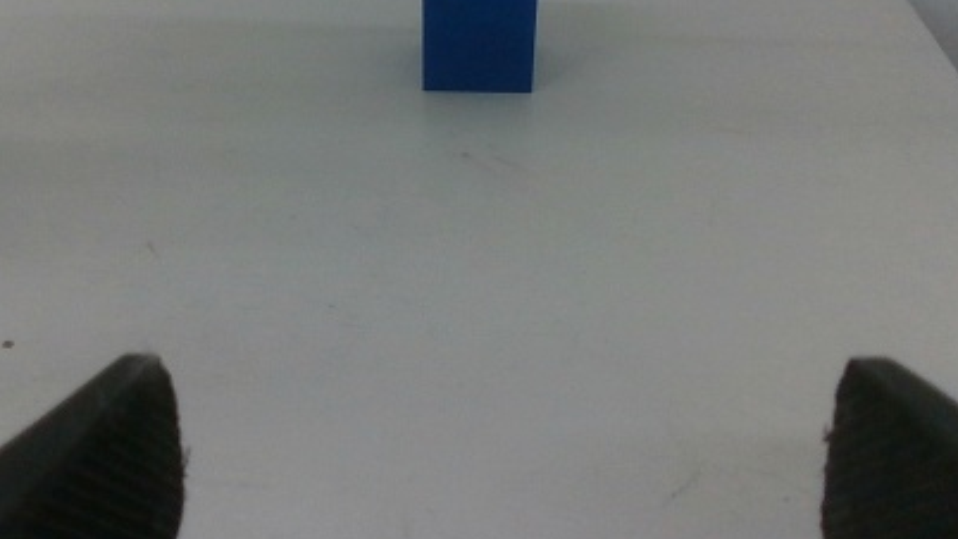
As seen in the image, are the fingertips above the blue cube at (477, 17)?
no
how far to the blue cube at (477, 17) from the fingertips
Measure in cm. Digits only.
36.5
